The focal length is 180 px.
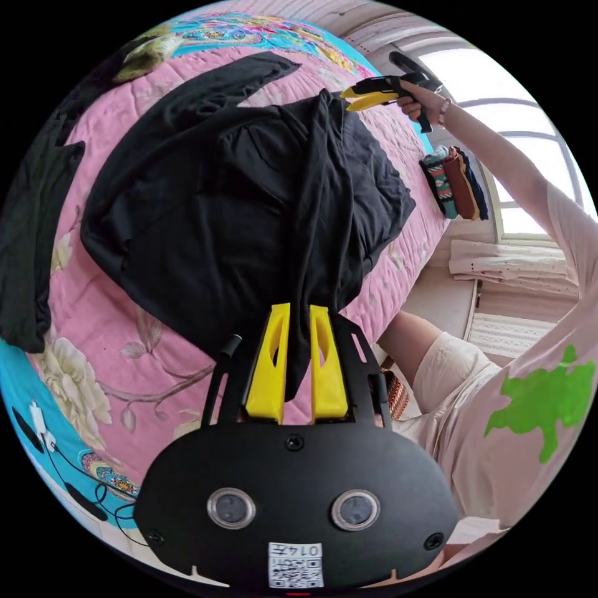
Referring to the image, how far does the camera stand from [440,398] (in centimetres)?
31.9

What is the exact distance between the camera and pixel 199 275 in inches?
7.21

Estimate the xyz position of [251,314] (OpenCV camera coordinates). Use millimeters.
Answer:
(-63, 12, 215)

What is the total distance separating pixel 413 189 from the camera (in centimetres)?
45.6

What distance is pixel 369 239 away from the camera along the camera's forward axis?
0.325 m

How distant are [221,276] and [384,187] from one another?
0.455 metres

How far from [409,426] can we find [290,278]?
461 mm

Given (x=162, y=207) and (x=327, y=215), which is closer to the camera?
(x=162, y=207)

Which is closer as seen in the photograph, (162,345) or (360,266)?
(162,345)

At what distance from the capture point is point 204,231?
18.0 cm

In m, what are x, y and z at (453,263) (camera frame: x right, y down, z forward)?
(1.607, -0.427, 1.386)

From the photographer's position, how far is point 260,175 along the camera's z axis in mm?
194

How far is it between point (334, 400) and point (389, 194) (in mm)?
504

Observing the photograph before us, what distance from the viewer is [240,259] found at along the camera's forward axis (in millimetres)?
205

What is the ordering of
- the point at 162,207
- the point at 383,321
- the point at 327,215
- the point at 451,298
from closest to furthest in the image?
the point at 162,207 → the point at 327,215 → the point at 383,321 → the point at 451,298

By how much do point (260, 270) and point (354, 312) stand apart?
0.205 m

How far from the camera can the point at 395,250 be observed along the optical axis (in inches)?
16.04

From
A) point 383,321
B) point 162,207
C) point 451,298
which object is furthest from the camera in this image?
point 451,298

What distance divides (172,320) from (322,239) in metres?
0.223

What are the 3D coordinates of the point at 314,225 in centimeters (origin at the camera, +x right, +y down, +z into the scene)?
(1.9, -11.0, 23.1)

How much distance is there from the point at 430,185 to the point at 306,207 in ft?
2.628

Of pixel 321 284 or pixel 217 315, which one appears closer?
pixel 217 315

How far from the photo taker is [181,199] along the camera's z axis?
15.6 cm
